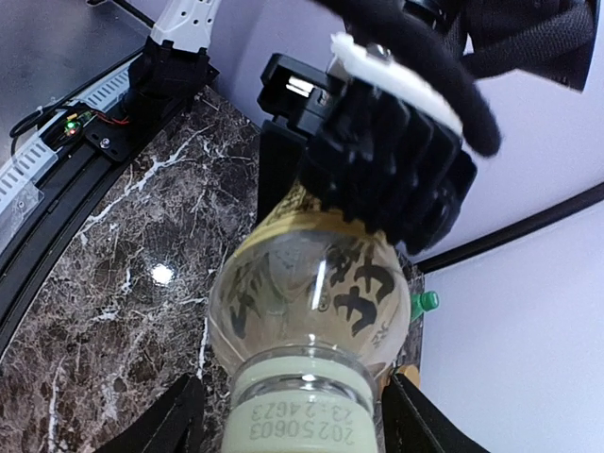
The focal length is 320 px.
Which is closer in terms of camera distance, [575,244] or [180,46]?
[180,46]

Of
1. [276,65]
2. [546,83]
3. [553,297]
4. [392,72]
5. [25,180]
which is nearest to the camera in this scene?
[392,72]

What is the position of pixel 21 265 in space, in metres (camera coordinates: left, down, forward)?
(0.292, 0.041, 0.260)

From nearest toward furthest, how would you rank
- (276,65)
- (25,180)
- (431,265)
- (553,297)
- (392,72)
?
(392,72) < (276,65) < (25,180) < (553,297) < (431,265)

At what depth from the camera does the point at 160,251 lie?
0.384 metres

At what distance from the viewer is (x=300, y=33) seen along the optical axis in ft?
1.577

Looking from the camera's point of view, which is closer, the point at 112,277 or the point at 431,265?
the point at 112,277

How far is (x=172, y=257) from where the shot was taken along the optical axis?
1.288 feet

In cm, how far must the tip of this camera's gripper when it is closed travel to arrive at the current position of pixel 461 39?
16.6

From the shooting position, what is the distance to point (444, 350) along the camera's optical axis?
67.0cm

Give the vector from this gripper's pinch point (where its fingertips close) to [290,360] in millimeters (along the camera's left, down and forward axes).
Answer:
(1, -26, -34)

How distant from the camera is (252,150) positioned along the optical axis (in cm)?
56.4

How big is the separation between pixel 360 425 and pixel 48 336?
13.69 inches

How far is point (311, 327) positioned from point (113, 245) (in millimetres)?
354

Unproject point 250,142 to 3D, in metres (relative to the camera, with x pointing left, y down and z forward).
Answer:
(0.077, -0.153, 0.569)

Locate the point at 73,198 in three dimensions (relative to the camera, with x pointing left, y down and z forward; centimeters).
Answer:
(26.4, -3.4, 32.6)

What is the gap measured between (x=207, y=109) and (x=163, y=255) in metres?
0.279

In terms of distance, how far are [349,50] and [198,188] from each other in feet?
1.381

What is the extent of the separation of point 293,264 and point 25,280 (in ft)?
1.128

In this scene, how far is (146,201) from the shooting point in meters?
0.395

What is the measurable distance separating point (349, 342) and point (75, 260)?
0.352 metres

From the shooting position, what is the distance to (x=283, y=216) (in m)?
0.084

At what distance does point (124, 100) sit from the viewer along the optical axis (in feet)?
1.283

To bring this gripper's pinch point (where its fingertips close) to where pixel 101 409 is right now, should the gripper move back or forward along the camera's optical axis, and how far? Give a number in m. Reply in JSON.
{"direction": "forward", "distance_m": 0.170}

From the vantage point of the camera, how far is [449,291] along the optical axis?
2.493ft

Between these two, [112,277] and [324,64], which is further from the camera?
[324,64]

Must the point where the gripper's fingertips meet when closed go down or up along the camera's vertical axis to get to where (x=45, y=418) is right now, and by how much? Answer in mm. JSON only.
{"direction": "down", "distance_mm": 141}
